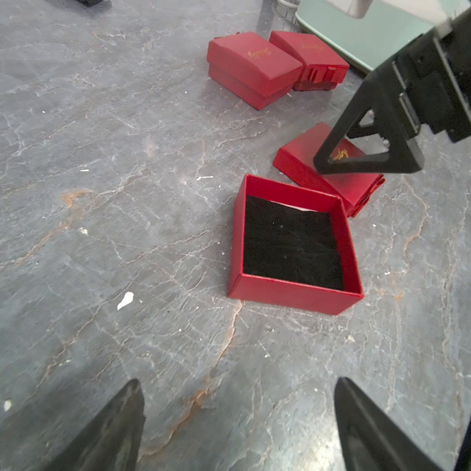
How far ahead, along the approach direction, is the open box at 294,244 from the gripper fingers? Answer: Roughly 5 inches
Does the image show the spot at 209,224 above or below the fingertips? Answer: Above
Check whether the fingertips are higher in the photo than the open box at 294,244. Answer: No
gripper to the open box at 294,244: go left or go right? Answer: Right
